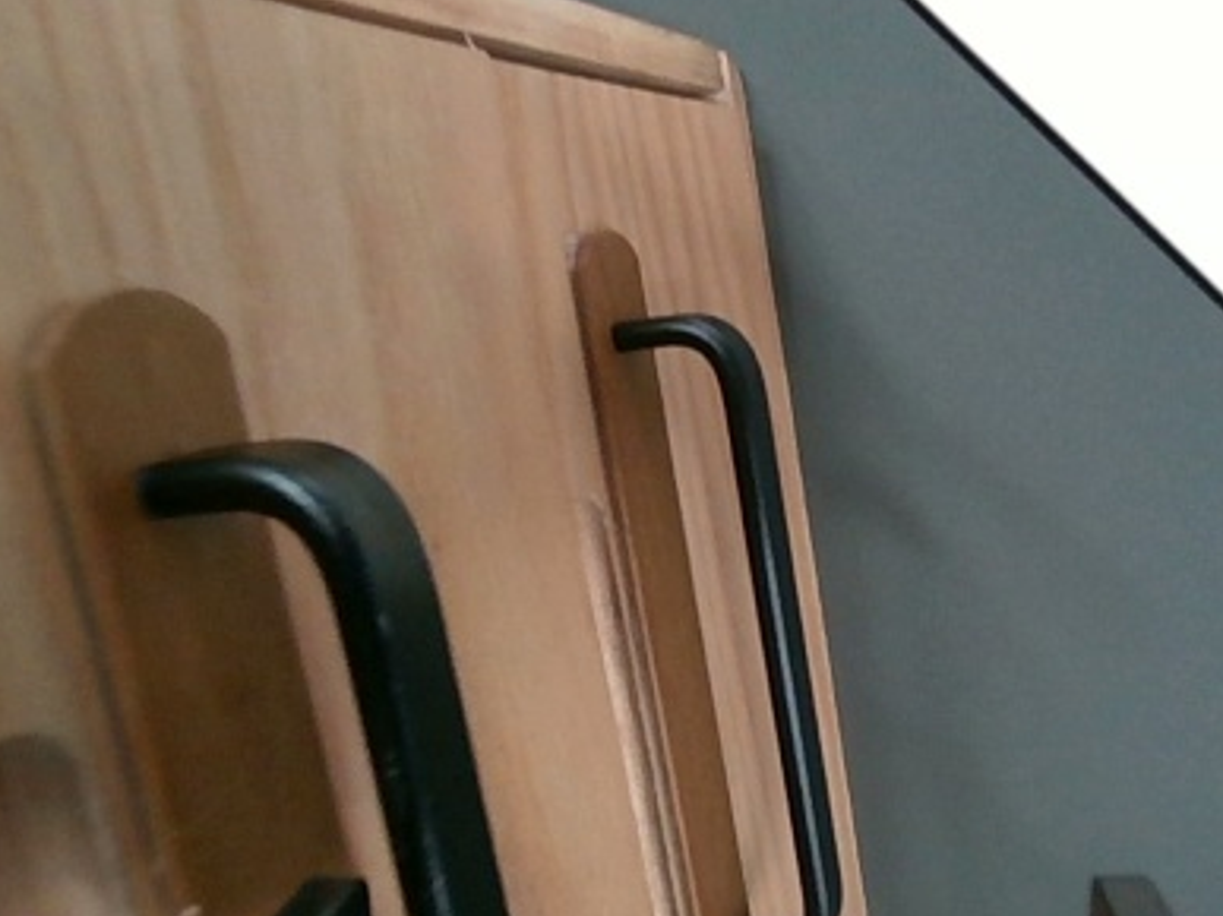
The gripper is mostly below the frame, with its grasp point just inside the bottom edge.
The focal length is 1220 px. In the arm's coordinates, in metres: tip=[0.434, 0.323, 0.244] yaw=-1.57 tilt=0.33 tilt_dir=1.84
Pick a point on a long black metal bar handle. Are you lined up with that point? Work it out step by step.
Long black metal bar handle: at (361, 541)
Going straight down, the gripper lands at: (1018, 478)
Offset right in the image: about -0.037 m
Offset up in the image: about 0.048 m (as if seen from straight overhead; perspective puts the point's pixel below the landing spot)
Image right, in the arm's axes = (cos(yaw), sin(yaw)) = (cos(-1.57), sin(-1.57)) = (0.001, -1.000)
Image up, in the arm's axes = (-sin(yaw), cos(yaw)) = (1.000, 0.001)
Move = offset right * image right + offset up * image up = -0.037 * (0.001, -1.000) + 0.048 * (1.000, 0.001) = (0.048, 0.037) m
Target = tip + move = (0.434, 0.323) + (0.048, 0.037) = (0.482, 0.360) m
Length of the move = sqrt(0.048^2 + 0.037^2) = 0.061 m
Lined up (within 0.02 m)? 0.061 >= 0.02, so no
